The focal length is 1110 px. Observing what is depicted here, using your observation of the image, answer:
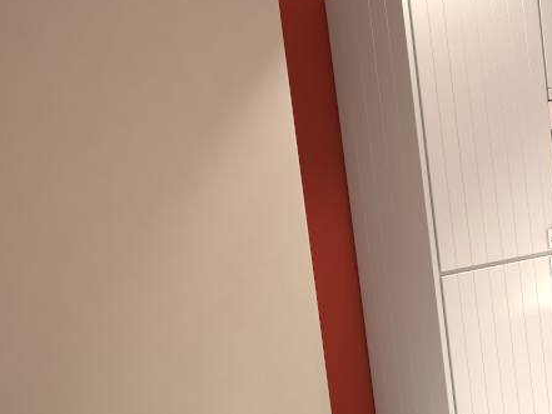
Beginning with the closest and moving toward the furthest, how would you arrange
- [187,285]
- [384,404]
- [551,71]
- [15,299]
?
[15,299] → [187,285] → [551,71] → [384,404]

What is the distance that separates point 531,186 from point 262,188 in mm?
1178

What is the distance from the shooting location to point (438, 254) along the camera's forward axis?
4.83 metres

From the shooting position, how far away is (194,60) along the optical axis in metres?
4.70

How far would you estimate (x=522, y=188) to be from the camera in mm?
4977

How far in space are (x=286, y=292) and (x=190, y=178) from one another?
665mm

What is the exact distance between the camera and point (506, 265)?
4.96 metres

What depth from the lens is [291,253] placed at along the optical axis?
4890mm

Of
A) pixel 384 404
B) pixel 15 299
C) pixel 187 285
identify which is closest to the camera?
pixel 15 299

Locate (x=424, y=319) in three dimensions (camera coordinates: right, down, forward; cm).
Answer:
(65, 50, 495)

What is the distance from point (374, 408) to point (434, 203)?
127 cm

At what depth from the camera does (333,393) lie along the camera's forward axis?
5.47 meters

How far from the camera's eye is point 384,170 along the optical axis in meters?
5.08

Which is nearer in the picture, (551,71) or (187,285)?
(187,285)

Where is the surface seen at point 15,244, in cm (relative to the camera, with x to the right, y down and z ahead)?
(-105, 15, 442)

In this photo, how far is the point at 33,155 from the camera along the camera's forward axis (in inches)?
175

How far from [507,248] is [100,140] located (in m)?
1.83

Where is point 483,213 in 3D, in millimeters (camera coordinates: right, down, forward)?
(887, 31, 4904)

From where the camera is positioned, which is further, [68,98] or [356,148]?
[356,148]

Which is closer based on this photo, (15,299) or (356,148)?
(15,299)

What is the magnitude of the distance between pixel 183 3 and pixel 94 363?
1551mm

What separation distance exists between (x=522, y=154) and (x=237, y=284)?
1.36 metres

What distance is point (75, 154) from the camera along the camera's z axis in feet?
14.8
